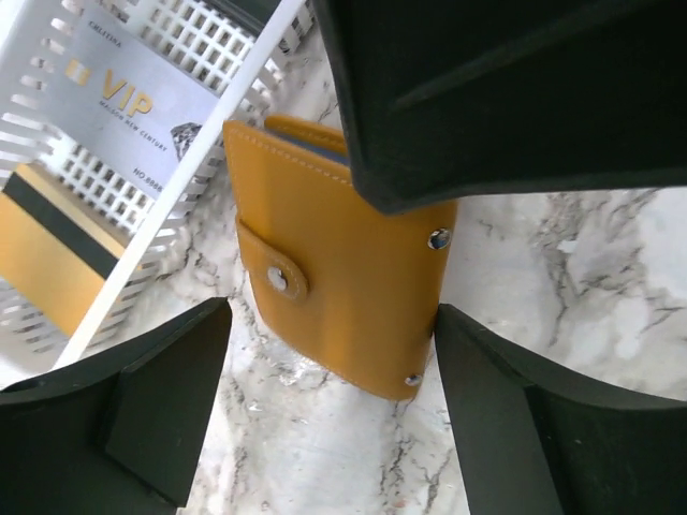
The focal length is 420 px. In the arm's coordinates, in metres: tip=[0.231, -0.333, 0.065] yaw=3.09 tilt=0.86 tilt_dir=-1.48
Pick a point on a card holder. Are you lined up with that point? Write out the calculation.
Card holder: at (347, 276)
Where the gripper would land, going straight down: (330, 313)
Offset right in the image ≈ 0.009 m
Offset up in the image ≈ 0.014 m
Image right, in the arm's axes = (cos(yaw), sin(yaw)) = (cos(3.09), sin(3.09)) = (-0.999, 0.052)
Image up, in the arm's axes = (-sin(yaw), cos(yaw)) = (-0.052, -0.999)
Move = offset right × image right + offset up × image up = 0.009 × (-0.999, 0.052) + 0.014 × (-0.052, -0.999) = (-0.010, -0.014) m
New position = tip + move = (0.231, -0.333) + (-0.010, -0.014) = (0.221, -0.347) m
Distance to move = √((-0.010)² + (-0.014)²) = 0.017 m
Lined up (within 0.02 m)? 0.017 < 0.02, so yes
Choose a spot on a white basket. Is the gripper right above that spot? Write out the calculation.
White basket: at (187, 45)
Where the gripper would land, going straight down: (330, 313)
Offset right in the image ≈ -0.076 m
Offset up in the image ≈ 0.122 m
Image right, in the arm's axes = (cos(yaw), sin(yaw)) = (cos(3.09), sin(3.09)) = (-0.999, 0.052)
Image up, in the arm's axes = (-sin(yaw), cos(yaw)) = (-0.052, -0.999)
Move = offset right × image right + offset up × image up = -0.076 × (-0.999, 0.052) + 0.122 × (-0.052, -0.999) = (0.070, -0.126) m
New position = tip + move = (0.231, -0.333) + (0.070, -0.126) = (0.301, -0.459) m
Distance to move = √(0.070² + (-0.126)²) = 0.144 m
Lined up (within 0.02 m)? 0.144 ≥ 0.02, so no
